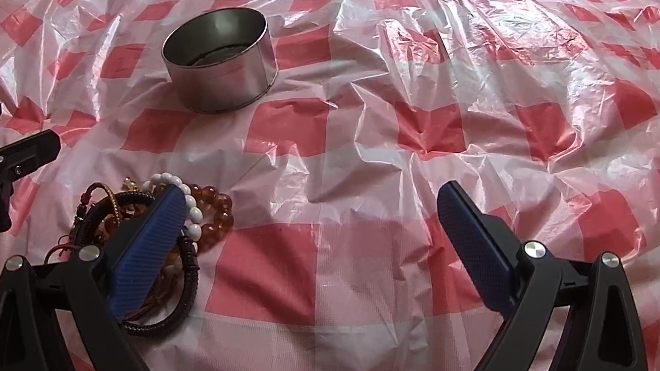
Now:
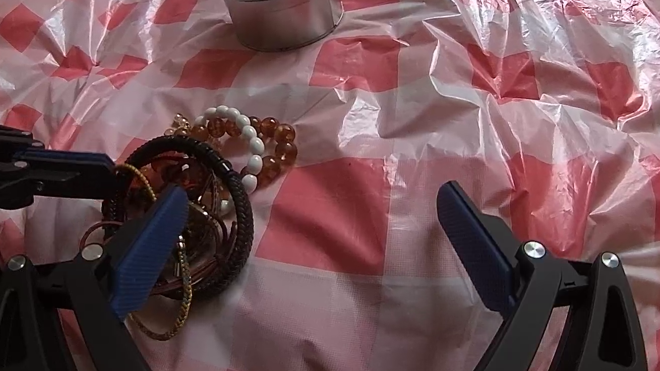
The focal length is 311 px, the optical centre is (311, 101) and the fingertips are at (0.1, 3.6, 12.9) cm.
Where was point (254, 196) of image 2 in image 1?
[198, 257]
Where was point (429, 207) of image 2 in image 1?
[353, 265]
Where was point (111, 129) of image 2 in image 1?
[66, 191]
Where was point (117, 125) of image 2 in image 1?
[71, 188]
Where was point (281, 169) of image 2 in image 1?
[219, 236]
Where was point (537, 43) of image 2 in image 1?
[465, 94]
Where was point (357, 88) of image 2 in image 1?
[288, 153]
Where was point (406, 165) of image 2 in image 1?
[331, 228]
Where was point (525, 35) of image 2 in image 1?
[454, 87]
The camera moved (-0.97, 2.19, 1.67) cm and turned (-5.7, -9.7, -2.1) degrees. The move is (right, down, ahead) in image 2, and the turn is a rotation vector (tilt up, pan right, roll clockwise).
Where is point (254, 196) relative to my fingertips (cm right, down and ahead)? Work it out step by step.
Match in image 1: (198, 257)
Lens distortion: too large to triangulate
Depth ≈ 14.8 cm
Right of the camera ≈ -2.8 cm
Down from the camera ≈ 4.7 cm
Offset = (right, down, depth) − fingertips = (-2.8, 4.7, 14.8) − (0.1, 3.6, 12.9) = (-2.9, 1.1, 1.9) cm
Would closing now pinch that exact spot? no
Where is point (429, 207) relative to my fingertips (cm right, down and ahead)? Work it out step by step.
Match in image 1: (353, 265)
Lens distortion: too large to triangulate
Depth ≈ 11.7 cm
Right of the camera ≈ 4.9 cm
Down from the camera ≈ 4.4 cm
Offset = (right, down, depth) − fingertips = (4.9, 4.4, 11.7) − (0.1, 3.6, 12.9) = (4.8, 0.8, -1.2) cm
Would closing now pinch that exact spot? maybe
